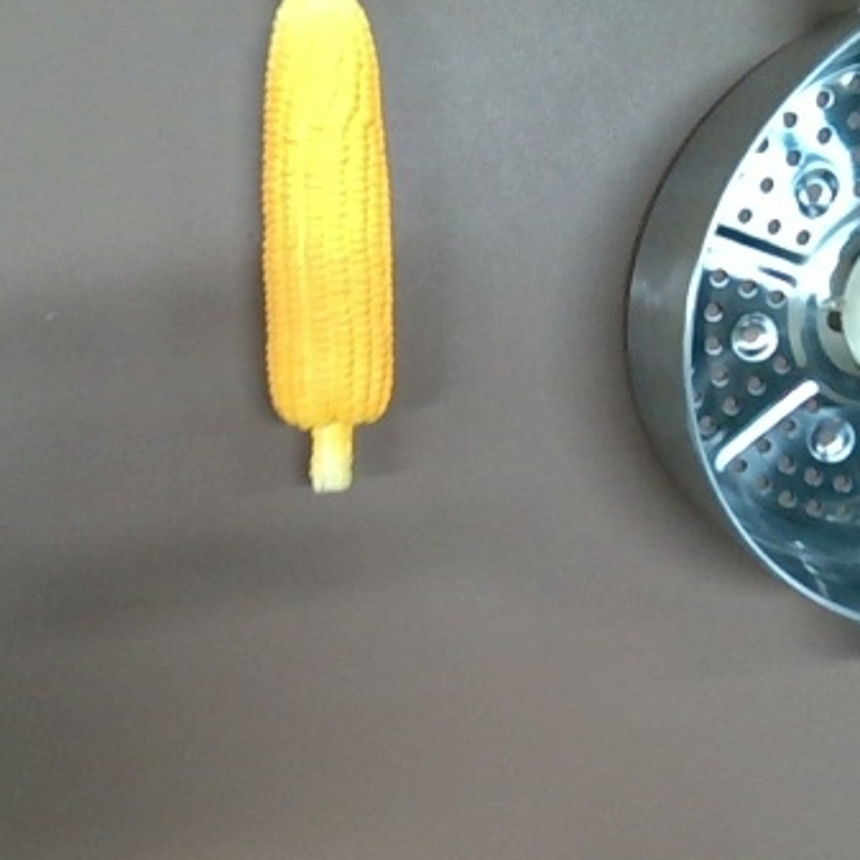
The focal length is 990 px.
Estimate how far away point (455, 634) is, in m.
0.46
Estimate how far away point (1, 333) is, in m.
0.41
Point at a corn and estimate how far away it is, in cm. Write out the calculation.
Pixel: (325, 185)
Edges: (264, 216), (389, 216)
Apparent size = 389 - 264 = 125 px
Real size ≈ 4.7 cm
Depth = focal length · real size / apparent size = 990 · 4.7 / 125 = 37.2 cm
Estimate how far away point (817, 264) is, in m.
0.41
